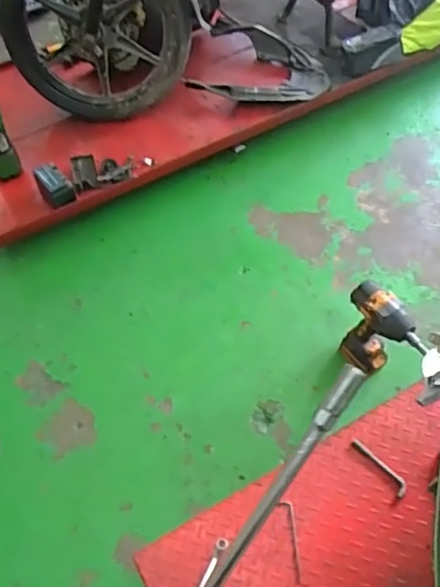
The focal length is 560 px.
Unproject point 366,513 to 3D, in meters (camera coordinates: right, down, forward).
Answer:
(0.294, 0.442, 1.131)

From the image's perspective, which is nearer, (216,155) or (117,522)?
(117,522)

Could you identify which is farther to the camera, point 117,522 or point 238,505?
point 117,522

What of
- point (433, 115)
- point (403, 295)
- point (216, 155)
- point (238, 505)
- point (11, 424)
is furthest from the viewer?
point (433, 115)

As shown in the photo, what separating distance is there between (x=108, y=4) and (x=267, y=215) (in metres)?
0.75

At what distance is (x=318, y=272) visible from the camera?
64.92 inches

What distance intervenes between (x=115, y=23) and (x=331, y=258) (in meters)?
0.91

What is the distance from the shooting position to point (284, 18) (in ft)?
6.80

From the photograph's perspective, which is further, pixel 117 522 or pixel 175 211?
pixel 175 211

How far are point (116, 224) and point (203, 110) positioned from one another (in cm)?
46.2

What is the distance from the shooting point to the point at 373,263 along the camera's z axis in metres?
1.66

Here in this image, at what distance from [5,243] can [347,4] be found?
1.51 meters

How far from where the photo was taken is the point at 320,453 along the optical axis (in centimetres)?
119.7

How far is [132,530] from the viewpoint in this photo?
127.3 cm

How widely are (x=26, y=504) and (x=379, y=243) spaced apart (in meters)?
1.20

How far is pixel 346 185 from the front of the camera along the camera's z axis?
1821mm

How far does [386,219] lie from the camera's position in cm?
174.8

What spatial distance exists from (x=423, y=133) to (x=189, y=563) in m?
1.58

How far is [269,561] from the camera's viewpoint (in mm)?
1092

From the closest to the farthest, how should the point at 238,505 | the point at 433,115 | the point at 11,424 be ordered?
the point at 238,505 → the point at 11,424 → the point at 433,115

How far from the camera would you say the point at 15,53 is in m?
1.66

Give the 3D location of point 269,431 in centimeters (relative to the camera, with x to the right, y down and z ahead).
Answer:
(12.3, 34.0, 138.9)

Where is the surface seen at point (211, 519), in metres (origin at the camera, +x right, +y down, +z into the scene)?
(-0.017, 0.458, 1.136)
